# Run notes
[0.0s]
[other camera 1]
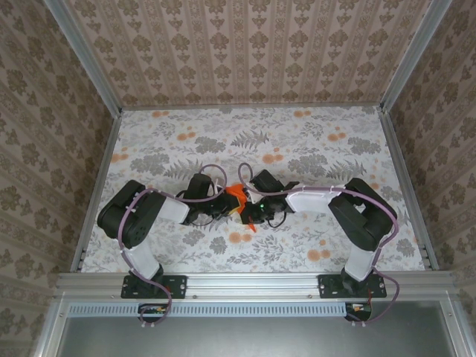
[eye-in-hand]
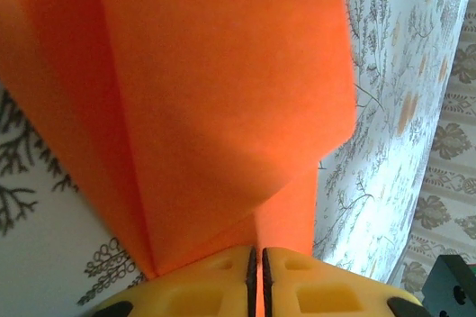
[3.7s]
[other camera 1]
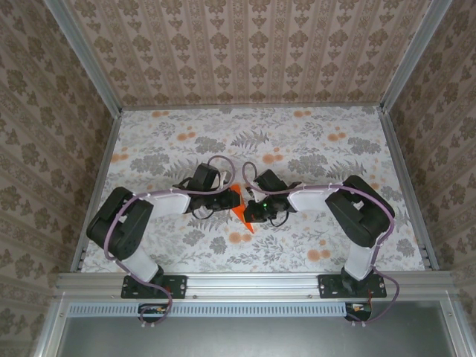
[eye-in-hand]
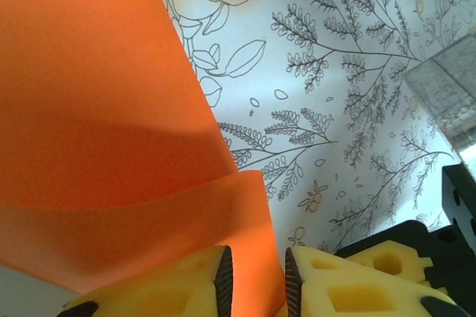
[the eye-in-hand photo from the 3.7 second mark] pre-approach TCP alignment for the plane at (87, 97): 42 mm left and 43 mm up.
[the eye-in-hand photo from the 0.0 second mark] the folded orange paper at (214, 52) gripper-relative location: 9 mm left, 57 mm up and 3 mm back.
